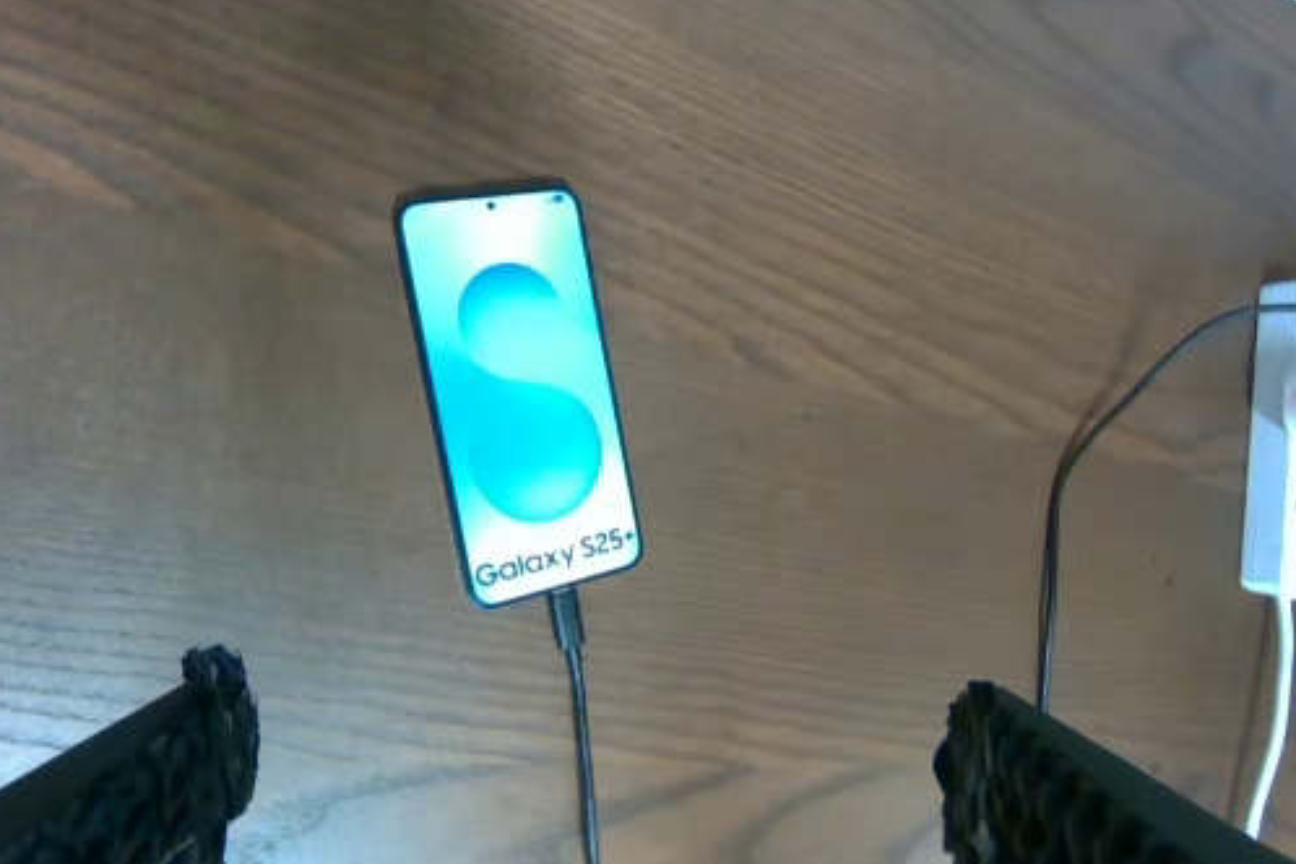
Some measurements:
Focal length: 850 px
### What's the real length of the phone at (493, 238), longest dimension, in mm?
~161 mm.

